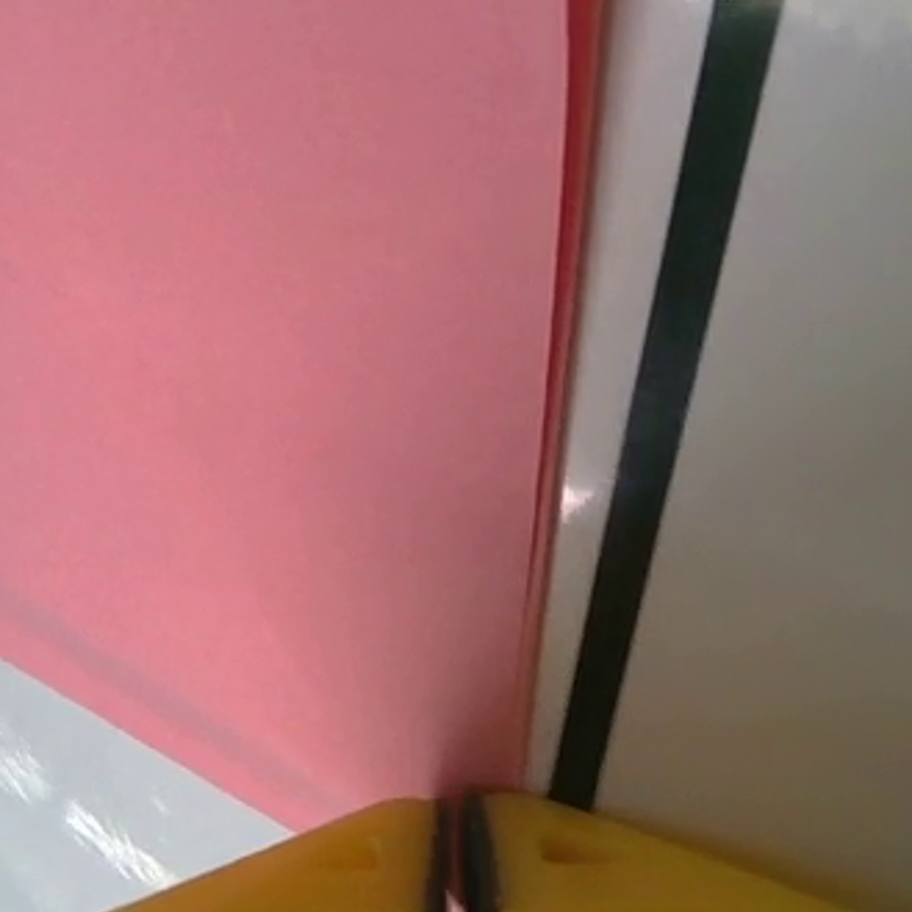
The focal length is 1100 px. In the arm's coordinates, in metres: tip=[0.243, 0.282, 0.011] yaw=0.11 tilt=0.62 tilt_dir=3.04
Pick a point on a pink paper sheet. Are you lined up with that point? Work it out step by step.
Pink paper sheet: pixel (178, 67)
Spot straight below the gripper: (474, 840)
Gap right in the image ≈ -0.024 m
Gap up in the image ≈ 0.064 m
Image right, in the arm's axes = (cos(yaw), sin(yaw)) = (cos(0.11), sin(0.11)) = (0.994, 0.110)
Image up, in the arm's axes = (-sin(yaw), cos(yaw)) = (-0.110, 0.994)
Move = gap right · image right + gap up · image up = -0.024 · (0.994, 0.110) + 0.064 · (-0.110, 0.994) = (-0.031, 0.061) m
Target = tip + move = (0.243, 0.282) + (-0.031, 0.061) = (0.212, 0.343) m
Length of the move = √((-0.031)² + 0.061²) = 0.068 m
Lined up (within 0.02 m)? 0.068 ≥ 0.02, so no
